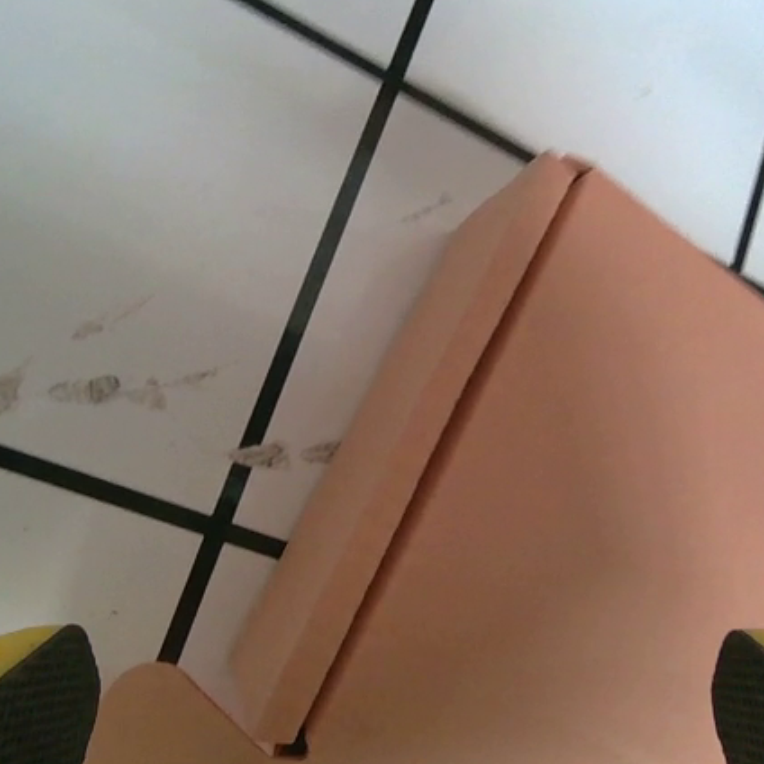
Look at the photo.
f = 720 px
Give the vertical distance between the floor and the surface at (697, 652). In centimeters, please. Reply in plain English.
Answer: It's 3.8 cm up.
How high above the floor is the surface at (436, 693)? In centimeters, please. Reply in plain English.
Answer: It's 3.8 cm up.
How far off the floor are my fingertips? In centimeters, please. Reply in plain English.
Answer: The drop is 5.0 cm.
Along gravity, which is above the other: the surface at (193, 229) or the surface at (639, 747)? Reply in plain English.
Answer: The surface at (639, 747) is higher.
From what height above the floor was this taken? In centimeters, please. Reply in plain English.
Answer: It's 14.0 cm up.
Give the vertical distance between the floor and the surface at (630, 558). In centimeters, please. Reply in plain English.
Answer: It's 4.0 cm up.
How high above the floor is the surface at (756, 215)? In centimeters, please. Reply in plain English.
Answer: It's 0.0 cm up.
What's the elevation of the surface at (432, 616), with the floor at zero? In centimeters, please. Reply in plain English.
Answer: It's 3.9 cm up.
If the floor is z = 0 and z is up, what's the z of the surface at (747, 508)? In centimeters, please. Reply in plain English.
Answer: Its height is 4.0 cm.
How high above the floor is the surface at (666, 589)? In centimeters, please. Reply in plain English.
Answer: It's 3.9 cm up.
